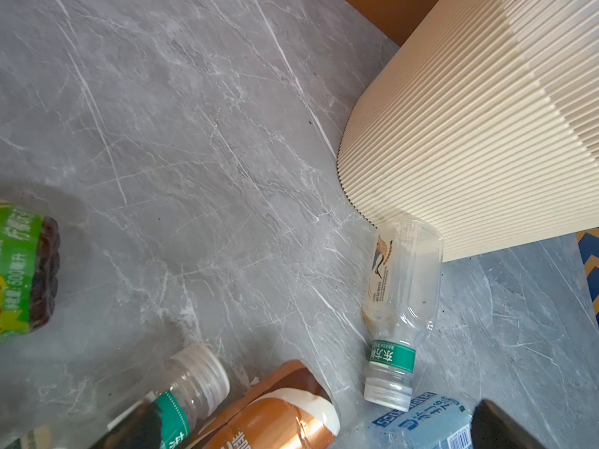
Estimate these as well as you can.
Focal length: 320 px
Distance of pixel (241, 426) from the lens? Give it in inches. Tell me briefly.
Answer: It's roughly 7.2 in from the lens.
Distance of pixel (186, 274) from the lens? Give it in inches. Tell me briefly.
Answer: It's roughly 9.8 in from the lens.
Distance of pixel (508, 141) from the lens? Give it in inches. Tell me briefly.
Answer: It's roughly 8.9 in from the lens.
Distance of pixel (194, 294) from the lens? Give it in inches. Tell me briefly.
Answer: It's roughly 9.7 in from the lens.
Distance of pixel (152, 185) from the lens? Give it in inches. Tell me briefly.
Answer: It's roughly 10.2 in from the lens.
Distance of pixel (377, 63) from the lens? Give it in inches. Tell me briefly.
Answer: It's roughly 19.1 in from the lens.
